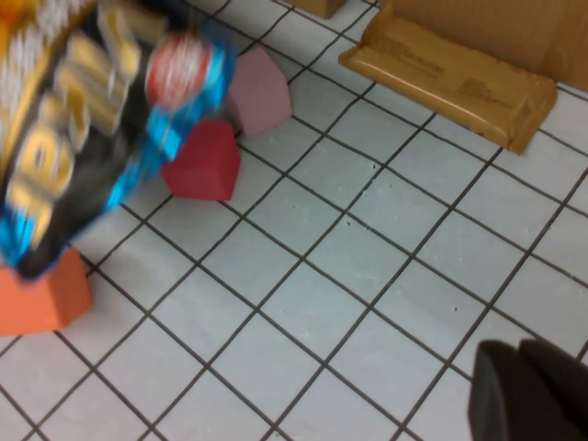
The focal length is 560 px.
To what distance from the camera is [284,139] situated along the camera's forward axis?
0.36m

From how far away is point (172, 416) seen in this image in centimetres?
28.2

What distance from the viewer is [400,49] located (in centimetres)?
37.6

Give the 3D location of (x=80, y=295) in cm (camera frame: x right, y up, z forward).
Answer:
(-11.3, -3.4, 30.1)

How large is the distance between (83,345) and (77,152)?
0.12 metres

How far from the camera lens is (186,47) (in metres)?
0.24

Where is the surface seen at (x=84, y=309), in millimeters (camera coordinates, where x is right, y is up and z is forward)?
(-112, -41, 304)

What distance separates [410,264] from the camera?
0.31 m

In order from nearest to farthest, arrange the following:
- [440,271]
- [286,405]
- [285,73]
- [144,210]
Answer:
[286,405] → [440,271] → [144,210] → [285,73]

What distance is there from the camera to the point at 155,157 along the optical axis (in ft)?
0.83

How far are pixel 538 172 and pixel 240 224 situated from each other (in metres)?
0.18

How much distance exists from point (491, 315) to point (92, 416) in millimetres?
213

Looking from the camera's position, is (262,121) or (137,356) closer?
(137,356)

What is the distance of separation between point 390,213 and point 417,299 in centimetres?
5.6

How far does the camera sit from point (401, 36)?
0.38 meters

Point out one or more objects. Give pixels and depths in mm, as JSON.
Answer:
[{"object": "red block", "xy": [203, 161], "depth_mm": 316}, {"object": "pink block", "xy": [259, 87], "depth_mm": 343}, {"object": "orange block", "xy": [41, 294], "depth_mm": 270}]

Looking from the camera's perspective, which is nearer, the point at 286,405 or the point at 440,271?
the point at 286,405

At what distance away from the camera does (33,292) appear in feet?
0.89
